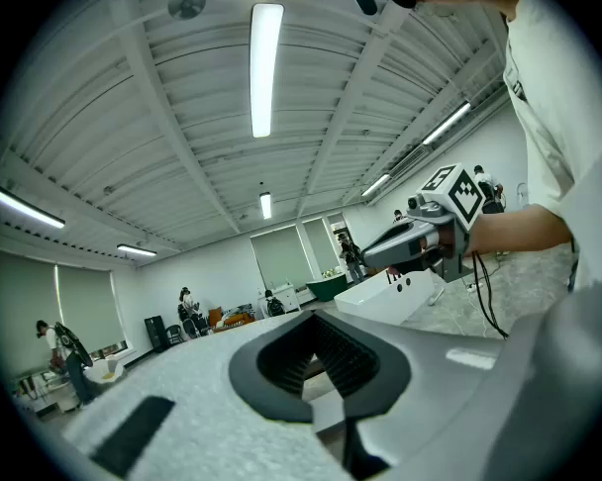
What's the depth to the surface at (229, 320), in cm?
348 centimeters.
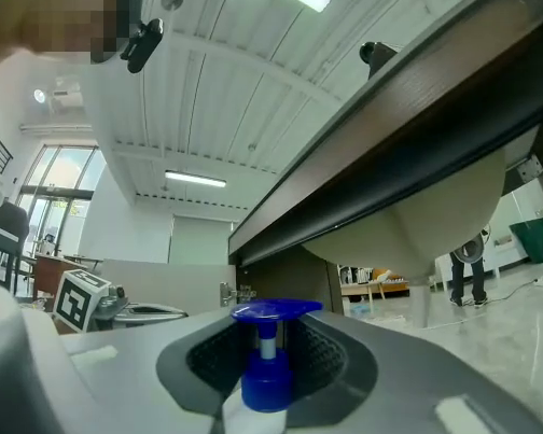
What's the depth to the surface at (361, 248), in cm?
25 centimeters.
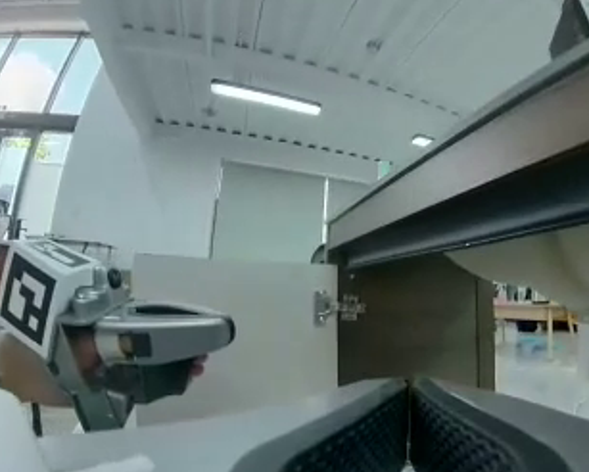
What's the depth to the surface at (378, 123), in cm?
401 centimeters.
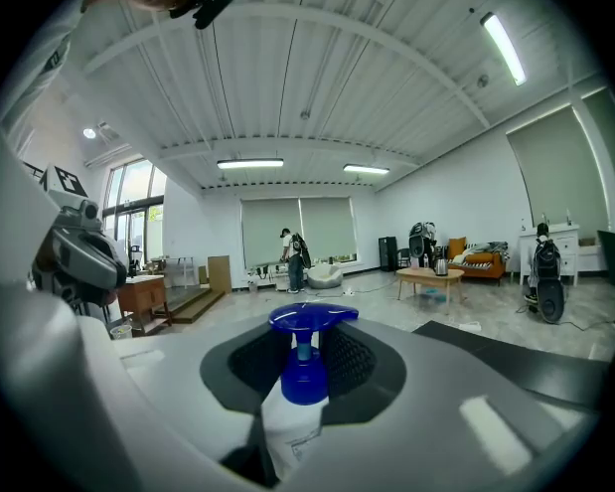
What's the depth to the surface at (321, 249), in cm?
471 centimeters.
